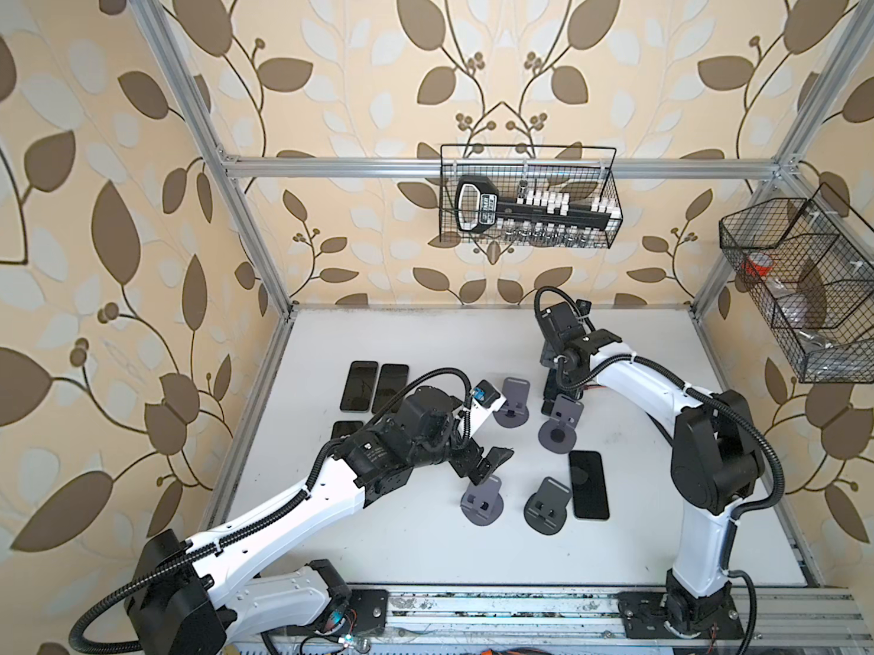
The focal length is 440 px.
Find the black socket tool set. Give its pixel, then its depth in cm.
(480, 207), 86.2 cm
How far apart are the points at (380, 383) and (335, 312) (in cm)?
29.8
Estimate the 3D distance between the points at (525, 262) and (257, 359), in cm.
76.3
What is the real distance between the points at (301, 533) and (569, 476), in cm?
59.4
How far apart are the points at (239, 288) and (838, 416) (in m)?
1.301
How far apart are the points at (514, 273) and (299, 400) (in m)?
0.639
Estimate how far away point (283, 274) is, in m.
1.197
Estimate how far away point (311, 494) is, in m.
0.493
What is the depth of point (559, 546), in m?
0.843
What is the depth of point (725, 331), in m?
1.168
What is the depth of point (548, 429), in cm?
98.4
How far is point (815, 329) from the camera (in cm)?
86.7
